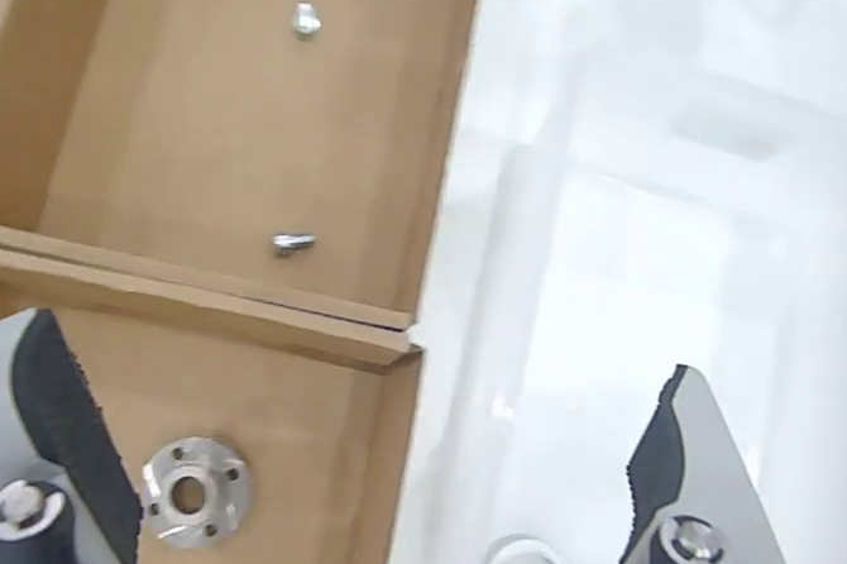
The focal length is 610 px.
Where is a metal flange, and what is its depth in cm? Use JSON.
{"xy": [197, 492], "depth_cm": 31.0}
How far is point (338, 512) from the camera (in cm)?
31.8
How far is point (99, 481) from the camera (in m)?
0.09
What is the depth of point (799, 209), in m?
0.37
